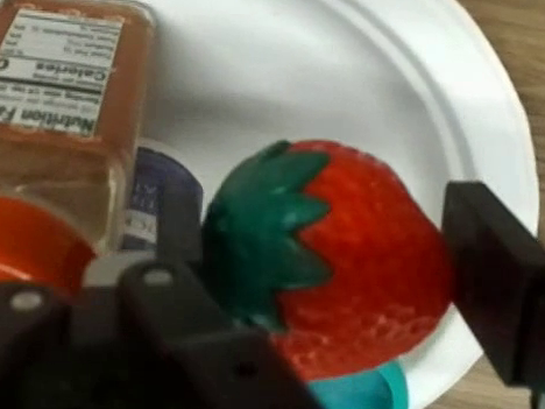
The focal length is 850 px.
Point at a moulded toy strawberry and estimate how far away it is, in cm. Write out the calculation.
Location: (328, 262)
Opposite edges: (236, 167), (414, 345)
Apparent span = √((414 - 236)² + (345 - 167)²) = 252 px
Actual span ≈ 4.5 cm
Depth = focal length × actual span / apparent span = 850 × 4.5 / 252 = 15.2 cm
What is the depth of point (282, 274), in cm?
14.6
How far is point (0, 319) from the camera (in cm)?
11.2
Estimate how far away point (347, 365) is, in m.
0.152
